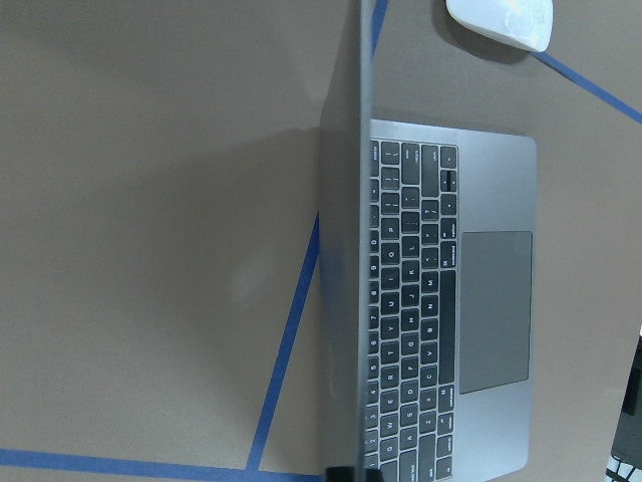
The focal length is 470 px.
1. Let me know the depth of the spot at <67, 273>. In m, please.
0.282 m.
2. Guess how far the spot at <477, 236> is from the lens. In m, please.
0.385 m.
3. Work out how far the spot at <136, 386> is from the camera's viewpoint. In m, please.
0.302 m.
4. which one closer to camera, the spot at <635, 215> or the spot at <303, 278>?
The spot at <303, 278>.
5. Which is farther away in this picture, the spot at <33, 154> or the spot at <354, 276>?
The spot at <33, 154>.
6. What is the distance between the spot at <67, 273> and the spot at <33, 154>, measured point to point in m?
0.073 m.
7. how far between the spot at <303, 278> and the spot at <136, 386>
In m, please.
0.132 m.
